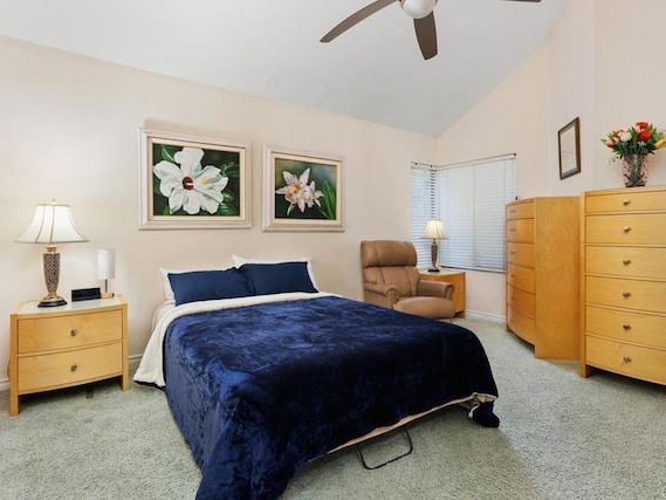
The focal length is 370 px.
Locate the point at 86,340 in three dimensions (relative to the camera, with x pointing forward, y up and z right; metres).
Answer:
(2.67, -0.63, -1.72)

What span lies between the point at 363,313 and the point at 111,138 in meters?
2.54

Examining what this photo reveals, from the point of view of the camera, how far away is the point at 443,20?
347 centimetres

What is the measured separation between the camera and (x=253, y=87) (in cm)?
378

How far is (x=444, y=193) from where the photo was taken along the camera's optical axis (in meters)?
5.32

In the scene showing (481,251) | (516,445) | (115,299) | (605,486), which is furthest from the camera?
(481,251)

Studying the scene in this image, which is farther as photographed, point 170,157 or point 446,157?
point 446,157

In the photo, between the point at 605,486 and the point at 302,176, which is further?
the point at 302,176

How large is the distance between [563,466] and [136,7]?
13.0 feet

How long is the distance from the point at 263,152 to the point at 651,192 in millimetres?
3345

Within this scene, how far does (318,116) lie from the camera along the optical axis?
4.33 m

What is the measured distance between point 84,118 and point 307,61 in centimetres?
198

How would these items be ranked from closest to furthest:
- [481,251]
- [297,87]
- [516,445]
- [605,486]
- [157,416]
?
[605,486] → [516,445] → [157,416] → [297,87] → [481,251]

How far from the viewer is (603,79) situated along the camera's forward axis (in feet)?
10.7

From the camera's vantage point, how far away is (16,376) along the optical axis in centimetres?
247

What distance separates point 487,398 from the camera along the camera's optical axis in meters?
2.23

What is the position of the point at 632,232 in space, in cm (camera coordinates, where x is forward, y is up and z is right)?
(261, 13, 218)

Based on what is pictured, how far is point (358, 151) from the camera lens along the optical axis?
4.67m

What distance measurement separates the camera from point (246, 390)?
154 centimetres

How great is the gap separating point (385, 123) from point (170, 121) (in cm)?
261

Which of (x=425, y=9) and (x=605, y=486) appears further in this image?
(x=425, y=9)

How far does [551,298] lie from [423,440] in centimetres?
208

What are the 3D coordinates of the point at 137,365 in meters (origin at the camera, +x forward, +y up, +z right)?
(3.32, -1.01, -1.70)
